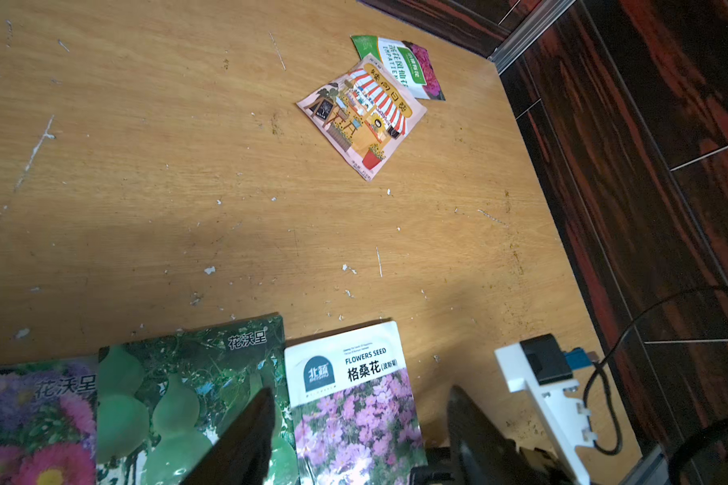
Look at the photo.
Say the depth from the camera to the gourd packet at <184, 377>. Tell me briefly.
Somewhere near 188 mm.
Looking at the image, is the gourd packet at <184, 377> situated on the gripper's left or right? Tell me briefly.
My answer: left.
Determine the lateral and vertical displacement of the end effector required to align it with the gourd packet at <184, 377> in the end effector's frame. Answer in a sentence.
Move the gripper 119 mm to the left and 73 mm down.
